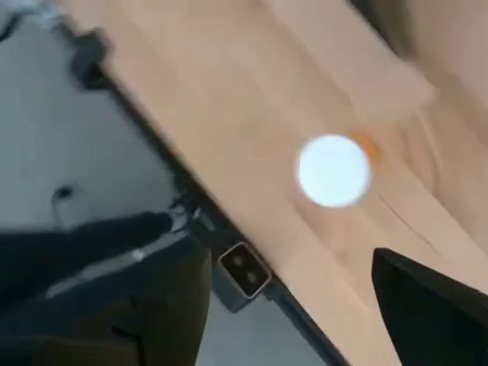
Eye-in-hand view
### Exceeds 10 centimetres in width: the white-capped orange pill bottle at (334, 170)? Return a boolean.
false

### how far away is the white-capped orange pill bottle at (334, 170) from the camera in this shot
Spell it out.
twenty-one centimetres

